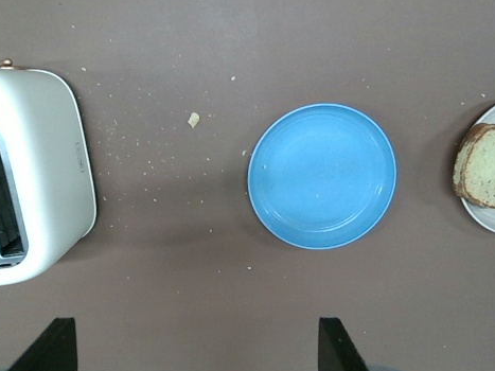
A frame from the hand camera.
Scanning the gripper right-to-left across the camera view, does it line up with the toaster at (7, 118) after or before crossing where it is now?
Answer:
After
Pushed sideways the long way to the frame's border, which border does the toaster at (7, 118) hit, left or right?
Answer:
Right
